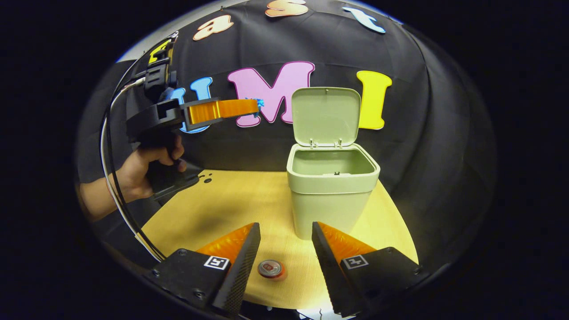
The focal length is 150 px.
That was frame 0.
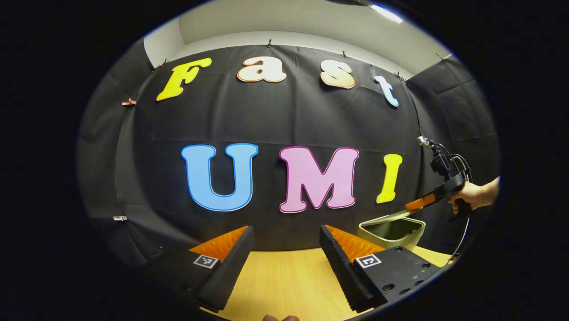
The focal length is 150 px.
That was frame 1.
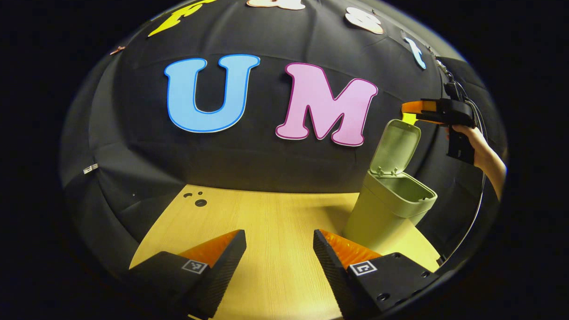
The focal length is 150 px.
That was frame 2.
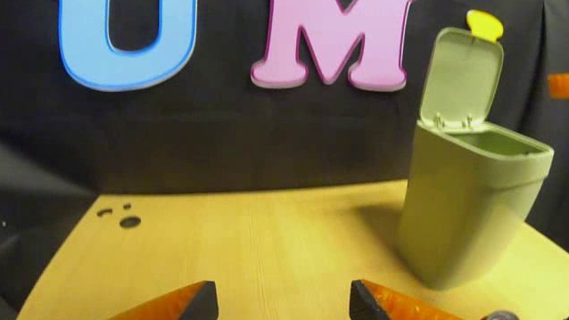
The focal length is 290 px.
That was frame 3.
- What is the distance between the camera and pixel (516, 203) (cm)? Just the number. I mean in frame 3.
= 32.5
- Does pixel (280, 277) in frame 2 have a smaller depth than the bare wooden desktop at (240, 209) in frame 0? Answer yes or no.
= yes
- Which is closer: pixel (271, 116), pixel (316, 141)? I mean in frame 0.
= pixel (316, 141)
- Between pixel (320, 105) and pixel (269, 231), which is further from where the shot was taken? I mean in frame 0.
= pixel (269, 231)
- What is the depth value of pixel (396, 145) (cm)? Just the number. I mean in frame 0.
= 52.9
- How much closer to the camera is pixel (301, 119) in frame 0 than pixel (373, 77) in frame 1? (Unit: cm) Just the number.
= 23.3
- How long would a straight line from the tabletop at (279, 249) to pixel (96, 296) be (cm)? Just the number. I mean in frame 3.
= 34.6
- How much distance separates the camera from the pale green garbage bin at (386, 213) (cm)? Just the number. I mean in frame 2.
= 28.5
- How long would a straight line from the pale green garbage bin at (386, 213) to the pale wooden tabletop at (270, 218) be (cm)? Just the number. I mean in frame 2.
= 39.3
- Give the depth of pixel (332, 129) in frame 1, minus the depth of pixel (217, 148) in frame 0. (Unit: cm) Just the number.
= -12.6
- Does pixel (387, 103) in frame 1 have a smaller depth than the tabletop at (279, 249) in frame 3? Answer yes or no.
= no
